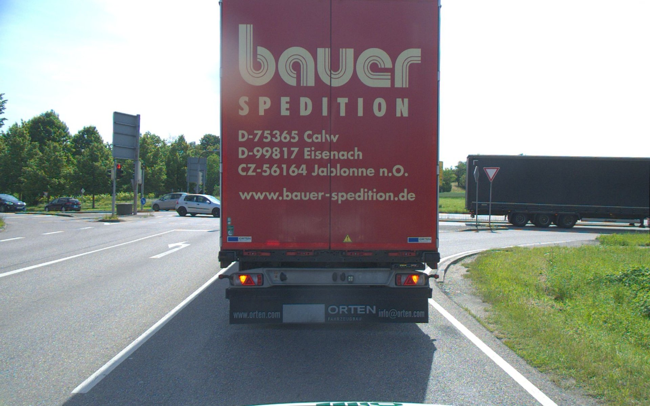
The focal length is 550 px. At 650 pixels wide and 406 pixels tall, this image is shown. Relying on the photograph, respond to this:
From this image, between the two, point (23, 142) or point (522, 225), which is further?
point (23, 142)

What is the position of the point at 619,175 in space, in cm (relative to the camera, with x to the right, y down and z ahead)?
(1637, -132, 3093)

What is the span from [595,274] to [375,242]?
25.3 feet

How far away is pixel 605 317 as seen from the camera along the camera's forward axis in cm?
806

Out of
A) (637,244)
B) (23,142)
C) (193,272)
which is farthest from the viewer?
(23,142)

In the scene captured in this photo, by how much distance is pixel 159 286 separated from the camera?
9.28 meters

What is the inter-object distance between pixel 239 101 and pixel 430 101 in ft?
7.18

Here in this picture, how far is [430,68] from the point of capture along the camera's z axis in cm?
626

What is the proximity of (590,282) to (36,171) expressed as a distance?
250ft

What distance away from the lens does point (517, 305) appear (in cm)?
813

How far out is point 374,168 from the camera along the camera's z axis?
644 centimetres

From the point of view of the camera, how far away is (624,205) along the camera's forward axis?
30.9m

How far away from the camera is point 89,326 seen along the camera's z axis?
643 cm

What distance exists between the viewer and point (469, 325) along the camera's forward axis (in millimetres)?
6880

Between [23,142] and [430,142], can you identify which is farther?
[23,142]

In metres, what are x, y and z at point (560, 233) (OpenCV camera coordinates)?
(11.35, 1.59, 26.96)

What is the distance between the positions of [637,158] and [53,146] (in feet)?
229

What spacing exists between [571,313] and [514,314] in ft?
3.74

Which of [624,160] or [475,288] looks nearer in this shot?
[475,288]

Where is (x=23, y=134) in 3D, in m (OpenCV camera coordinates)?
(-42.63, -8.62, 75.93)

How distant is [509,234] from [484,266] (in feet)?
44.3

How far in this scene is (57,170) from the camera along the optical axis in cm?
7359

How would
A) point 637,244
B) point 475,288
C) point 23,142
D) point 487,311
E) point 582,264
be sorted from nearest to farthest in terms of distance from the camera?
1. point 487,311
2. point 475,288
3. point 582,264
4. point 637,244
5. point 23,142
